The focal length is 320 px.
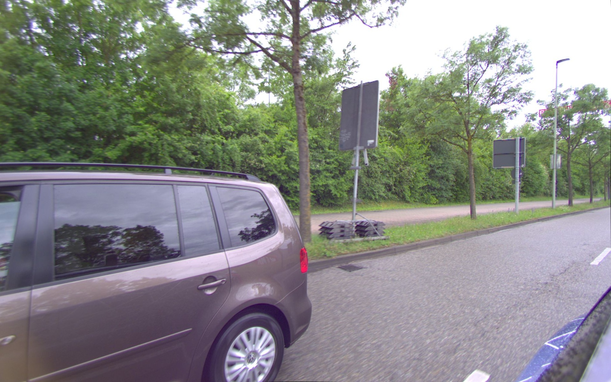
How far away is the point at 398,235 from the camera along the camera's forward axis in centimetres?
907

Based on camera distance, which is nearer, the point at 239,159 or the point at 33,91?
the point at 33,91

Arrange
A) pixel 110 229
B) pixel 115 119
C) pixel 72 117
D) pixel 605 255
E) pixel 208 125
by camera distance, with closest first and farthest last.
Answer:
pixel 110 229
pixel 605 255
pixel 72 117
pixel 115 119
pixel 208 125

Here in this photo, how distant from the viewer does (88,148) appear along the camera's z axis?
35.8ft

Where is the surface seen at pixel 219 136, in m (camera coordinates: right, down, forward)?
(-3.56, -2.13, 13.63)

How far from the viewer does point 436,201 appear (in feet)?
82.6

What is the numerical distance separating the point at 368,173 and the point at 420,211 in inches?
201

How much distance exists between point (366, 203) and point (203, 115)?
12193 mm

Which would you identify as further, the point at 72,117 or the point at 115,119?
the point at 115,119

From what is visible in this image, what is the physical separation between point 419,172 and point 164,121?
18952 mm

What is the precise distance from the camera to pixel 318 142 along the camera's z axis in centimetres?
1823

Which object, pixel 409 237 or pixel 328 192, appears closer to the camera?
pixel 409 237

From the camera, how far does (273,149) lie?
1489 centimetres

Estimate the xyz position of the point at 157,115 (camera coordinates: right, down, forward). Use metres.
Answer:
(-5.32, -2.55, 11.69)

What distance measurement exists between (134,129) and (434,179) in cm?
2236

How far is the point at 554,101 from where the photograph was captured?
25.2 metres

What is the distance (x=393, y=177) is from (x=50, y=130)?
1975cm

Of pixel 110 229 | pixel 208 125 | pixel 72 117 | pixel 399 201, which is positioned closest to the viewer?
pixel 110 229

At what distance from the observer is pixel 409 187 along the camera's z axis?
917 inches

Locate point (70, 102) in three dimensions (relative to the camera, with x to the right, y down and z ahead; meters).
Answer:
(-7.79, -2.74, 10.66)

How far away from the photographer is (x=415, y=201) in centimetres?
2490

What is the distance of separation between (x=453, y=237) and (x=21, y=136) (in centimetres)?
1333

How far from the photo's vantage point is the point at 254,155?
1490cm
